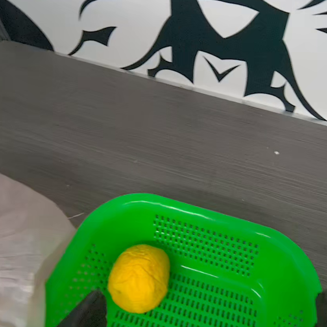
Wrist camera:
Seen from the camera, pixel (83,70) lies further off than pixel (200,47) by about 4 inches.
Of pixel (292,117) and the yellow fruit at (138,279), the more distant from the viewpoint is pixel (292,117).
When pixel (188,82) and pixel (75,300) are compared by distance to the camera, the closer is pixel (75,300).
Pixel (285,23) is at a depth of 18 inches.
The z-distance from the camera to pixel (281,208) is 16 inches.
